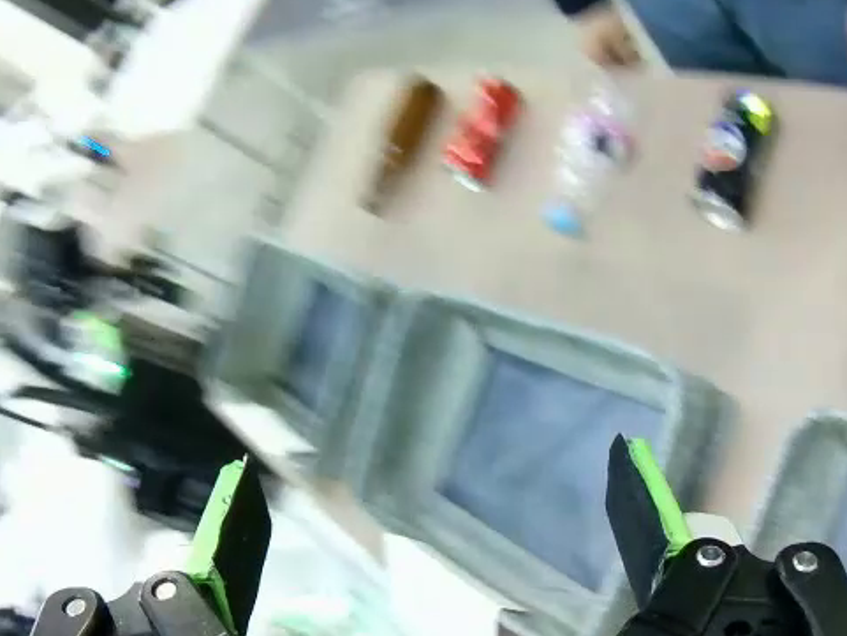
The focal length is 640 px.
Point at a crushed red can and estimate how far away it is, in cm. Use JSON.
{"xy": [476, 145], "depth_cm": 71.1}
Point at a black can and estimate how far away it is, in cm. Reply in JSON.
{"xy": [738, 136], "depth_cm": 47.4}
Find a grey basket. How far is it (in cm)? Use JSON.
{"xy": [449, 356], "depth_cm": 62.8}
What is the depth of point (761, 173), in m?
0.50
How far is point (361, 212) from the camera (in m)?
0.90
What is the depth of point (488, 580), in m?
0.53
